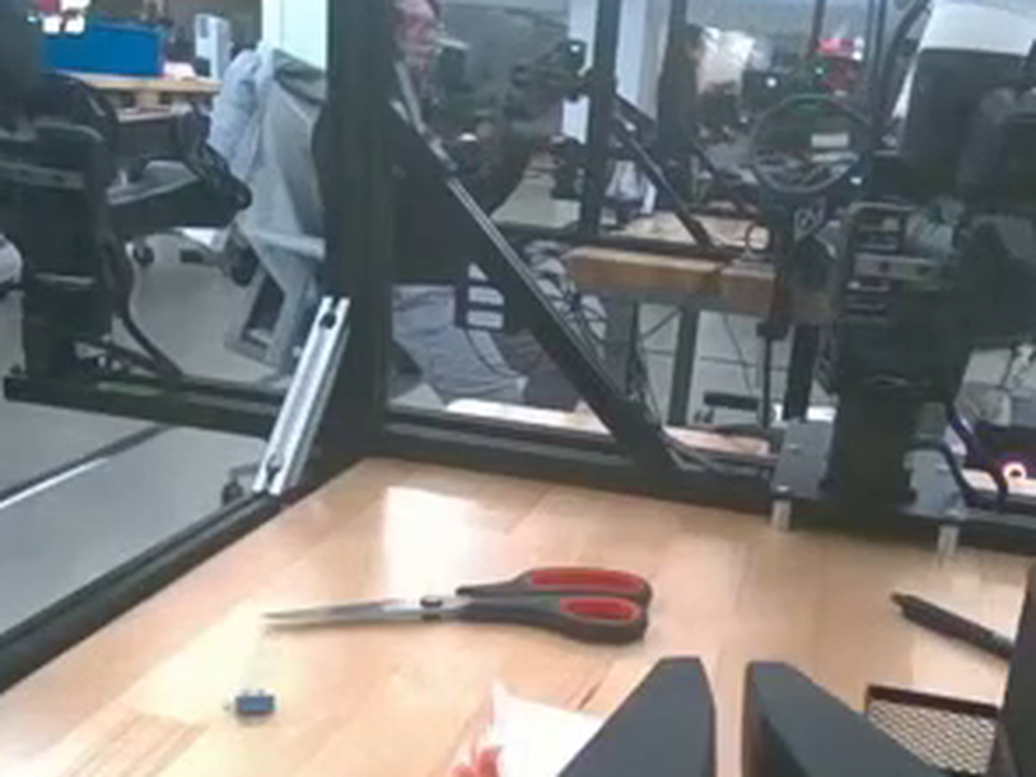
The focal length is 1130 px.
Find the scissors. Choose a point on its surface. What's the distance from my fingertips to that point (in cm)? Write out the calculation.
Where the fingertips would meet: at (723, 745), depth ≈ 10.9 cm
Scissors: at (582, 603), depth ≈ 57.2 cm
Ahead = object depth − fingertip depth = 57.2 − 10.9 = 46.3 cm
Right of the fingertips ≈ -2.7 cm
Down from the fingertips ≈ 0.7 cm
Distance = √(ahead² + right² + down²) = √(46.3² + (-2.7)² + 0.7²) = 46.4 cm
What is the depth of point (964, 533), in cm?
73.2
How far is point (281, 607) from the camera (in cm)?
56.1
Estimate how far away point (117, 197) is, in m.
0.798
